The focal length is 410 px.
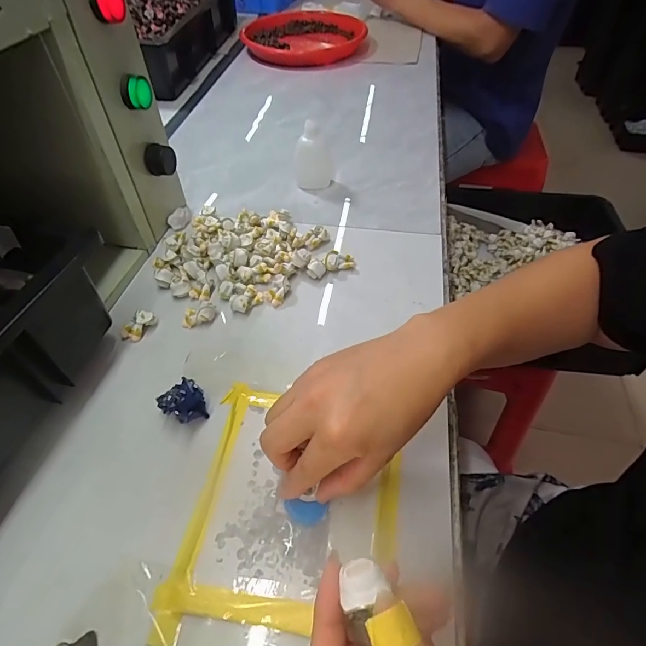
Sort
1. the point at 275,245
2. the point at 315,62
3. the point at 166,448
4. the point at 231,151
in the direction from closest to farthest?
the point at 166,448 < the point at 275,245 < the point at 231,151 < the point at 315,62

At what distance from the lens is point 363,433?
22.2 cm

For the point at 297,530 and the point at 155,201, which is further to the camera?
the point at 155,201

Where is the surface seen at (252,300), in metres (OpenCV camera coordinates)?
(-0.068, -0.022, 0.397)

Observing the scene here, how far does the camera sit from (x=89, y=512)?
0.935 ft

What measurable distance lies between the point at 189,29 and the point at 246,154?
35.9cm

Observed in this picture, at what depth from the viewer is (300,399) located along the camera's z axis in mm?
246

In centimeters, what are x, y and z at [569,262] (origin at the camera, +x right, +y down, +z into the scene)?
(19.4, -4.8, 32.5)

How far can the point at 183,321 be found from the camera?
381mm

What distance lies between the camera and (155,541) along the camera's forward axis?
26.7cm

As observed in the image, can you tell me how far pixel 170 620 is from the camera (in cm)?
23.7

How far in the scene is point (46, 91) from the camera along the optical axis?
12.72 inches

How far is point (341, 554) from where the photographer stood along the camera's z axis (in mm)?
260

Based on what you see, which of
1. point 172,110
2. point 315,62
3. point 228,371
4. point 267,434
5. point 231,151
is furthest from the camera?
point 315,62

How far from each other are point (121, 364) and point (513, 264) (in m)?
0.678

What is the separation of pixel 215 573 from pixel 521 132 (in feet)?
4.215

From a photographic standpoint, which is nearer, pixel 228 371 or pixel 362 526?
pixel 362 526

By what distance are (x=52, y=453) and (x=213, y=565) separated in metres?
0.163

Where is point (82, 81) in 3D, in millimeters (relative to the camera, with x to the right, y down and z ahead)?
(-189, -190, 325)

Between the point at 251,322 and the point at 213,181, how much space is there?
0.833 ft

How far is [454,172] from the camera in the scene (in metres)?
1.102

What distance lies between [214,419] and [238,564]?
105 millimetres

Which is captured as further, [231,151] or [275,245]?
[231,151]
